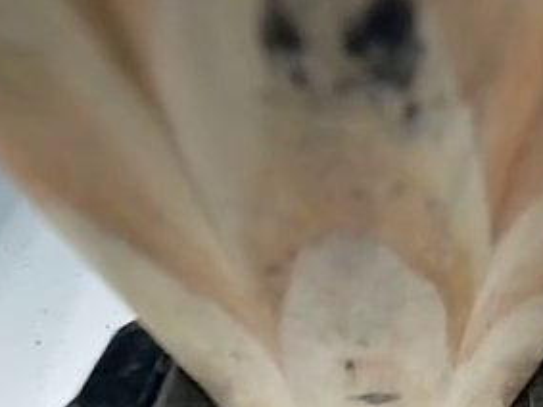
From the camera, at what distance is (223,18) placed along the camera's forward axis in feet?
0.141

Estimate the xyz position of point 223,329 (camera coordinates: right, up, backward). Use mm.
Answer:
(-5, -13, -60)

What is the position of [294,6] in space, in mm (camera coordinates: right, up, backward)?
(2, 13, -41)

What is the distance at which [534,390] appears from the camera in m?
0.068

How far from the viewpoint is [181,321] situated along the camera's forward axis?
0.061 m

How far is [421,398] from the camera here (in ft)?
0.216

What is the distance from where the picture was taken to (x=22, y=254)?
0.315 metres

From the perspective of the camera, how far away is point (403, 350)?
58 mm

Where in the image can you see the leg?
(352, 87)

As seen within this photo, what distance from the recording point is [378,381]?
6.3 cm

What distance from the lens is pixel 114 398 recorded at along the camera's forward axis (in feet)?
0.208
